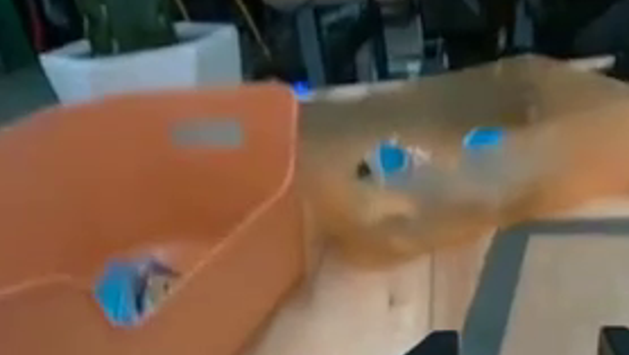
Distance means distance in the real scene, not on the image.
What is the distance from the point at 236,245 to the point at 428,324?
11.5 centimetres

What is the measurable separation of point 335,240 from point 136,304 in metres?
0.129

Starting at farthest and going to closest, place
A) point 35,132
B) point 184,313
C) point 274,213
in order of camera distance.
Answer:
point 35,132
point 274,213
point 184,313

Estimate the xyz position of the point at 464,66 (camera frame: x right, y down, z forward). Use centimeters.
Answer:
(14.3, -10.5, 68.9)

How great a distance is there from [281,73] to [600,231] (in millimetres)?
2322

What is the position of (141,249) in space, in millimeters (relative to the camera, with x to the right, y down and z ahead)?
(-116, 51, 537)

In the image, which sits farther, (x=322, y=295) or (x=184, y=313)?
(x=322, y=295)

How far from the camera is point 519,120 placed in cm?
68.1

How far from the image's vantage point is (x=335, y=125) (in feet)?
2.102

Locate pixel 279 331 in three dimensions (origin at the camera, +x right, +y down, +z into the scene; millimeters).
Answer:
(-19, 90, 437)

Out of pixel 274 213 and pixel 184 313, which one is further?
pixel 274 213

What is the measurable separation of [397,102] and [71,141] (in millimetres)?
265

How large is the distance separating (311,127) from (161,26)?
13.7 cm

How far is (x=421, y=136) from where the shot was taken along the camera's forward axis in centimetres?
66.1

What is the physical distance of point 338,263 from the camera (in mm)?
496

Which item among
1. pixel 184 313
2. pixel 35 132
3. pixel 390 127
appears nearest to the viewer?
pixel 184 313

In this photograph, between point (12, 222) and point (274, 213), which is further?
point (12, 222)

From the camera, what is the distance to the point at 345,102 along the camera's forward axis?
640 millimetres

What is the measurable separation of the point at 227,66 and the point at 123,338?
323 millimetres

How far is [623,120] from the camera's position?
1.645 ft

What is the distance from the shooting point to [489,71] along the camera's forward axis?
663mm

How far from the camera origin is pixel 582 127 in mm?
495

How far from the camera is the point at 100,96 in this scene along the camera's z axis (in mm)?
566
